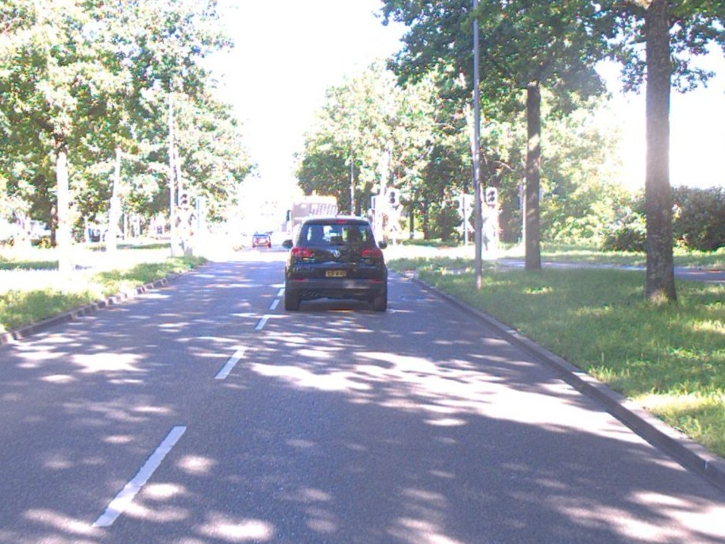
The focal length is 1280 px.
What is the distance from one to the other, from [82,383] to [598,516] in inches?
285

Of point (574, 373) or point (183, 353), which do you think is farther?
point (183, 353)

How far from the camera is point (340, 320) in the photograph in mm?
20248

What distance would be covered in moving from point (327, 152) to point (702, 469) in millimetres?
67198

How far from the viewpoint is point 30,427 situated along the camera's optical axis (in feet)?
32.8

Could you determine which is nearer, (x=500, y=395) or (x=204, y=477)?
(x=204, y=477)

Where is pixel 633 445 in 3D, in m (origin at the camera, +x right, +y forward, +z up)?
(1.91, 9.08, -1.17)

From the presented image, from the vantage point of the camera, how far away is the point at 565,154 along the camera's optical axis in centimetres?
7053

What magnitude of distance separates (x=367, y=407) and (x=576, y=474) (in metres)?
3.15

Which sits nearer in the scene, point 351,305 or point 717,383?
point 717,383

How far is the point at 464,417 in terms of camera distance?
34.2 feet

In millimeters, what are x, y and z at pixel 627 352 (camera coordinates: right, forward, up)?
(2782, 13442, -800)

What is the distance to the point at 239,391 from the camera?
38.6ft

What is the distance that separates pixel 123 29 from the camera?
1373 inches

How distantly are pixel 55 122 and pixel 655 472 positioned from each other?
27.3 m

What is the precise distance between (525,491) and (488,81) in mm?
24173

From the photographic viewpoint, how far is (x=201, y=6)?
36.1 meters

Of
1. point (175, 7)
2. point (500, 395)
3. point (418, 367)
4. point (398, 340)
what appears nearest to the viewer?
point (500, 395)

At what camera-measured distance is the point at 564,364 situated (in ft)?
44.6

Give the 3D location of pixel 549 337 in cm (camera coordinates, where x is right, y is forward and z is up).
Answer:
(228, 1557, -76)

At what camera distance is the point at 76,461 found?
8518 millimetres

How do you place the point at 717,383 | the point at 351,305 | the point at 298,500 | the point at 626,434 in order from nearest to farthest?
the point at 298,500 < the point at 626,434 < the point at 717,383 < the point at 351,305

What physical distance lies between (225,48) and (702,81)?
13393 mm
